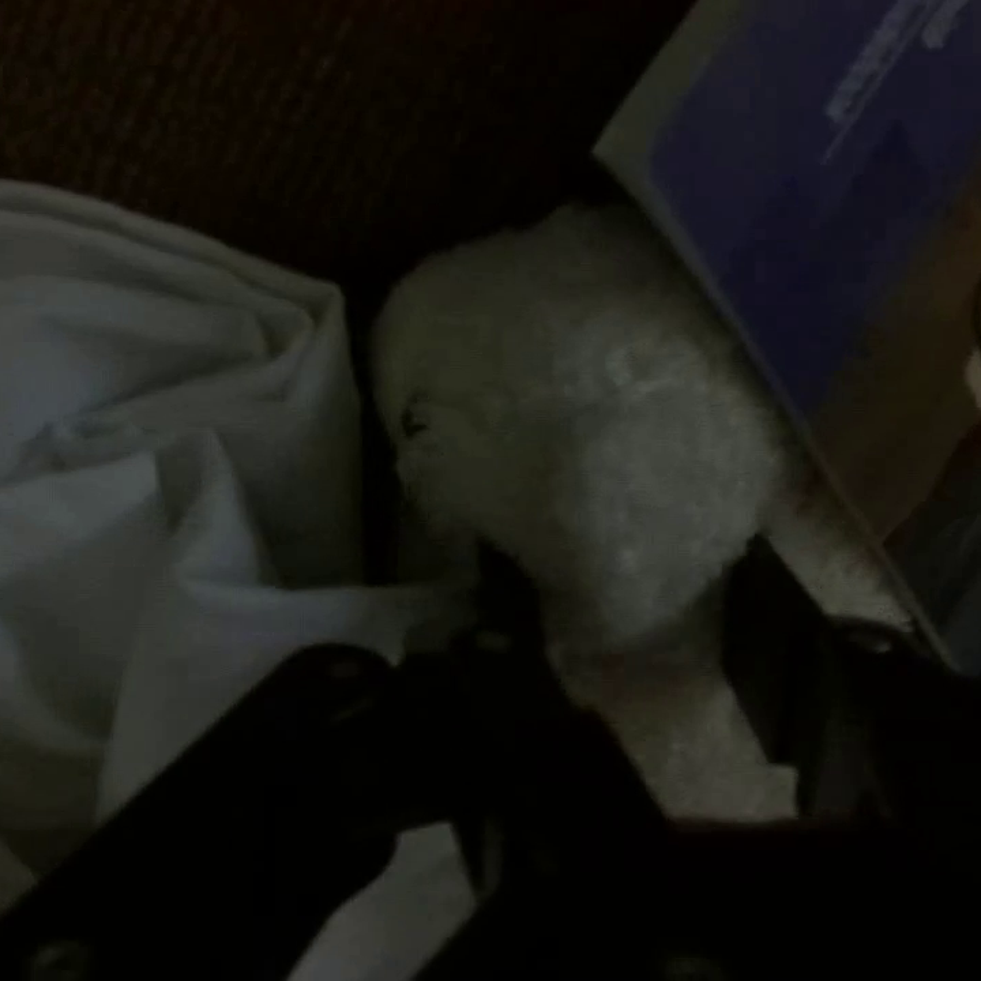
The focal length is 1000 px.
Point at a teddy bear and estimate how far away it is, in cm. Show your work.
Position in the image: (605, 408)
Opposite edges: (537, 589), (780, 418)
Size in the image = sqrt((780 - 537)^2 + (589 - 418)^2) = 297 px
Physical size: about 4.4 cm
Distance from the camera = focal length * physical size / size in the image = 1000 * 4.4 / 297 = 14.8 cm
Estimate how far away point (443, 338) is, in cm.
14.5
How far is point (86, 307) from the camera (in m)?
0.158
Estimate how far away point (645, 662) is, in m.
0.154
